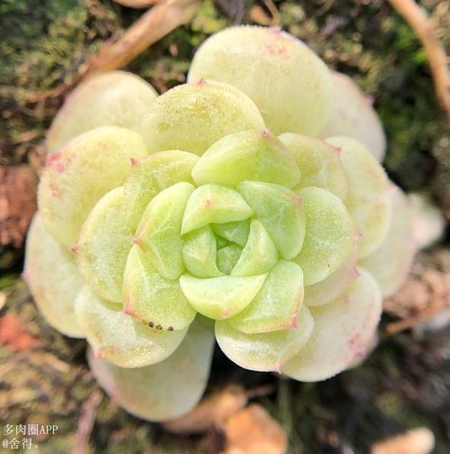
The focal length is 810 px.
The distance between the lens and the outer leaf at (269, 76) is 11.8 cm.
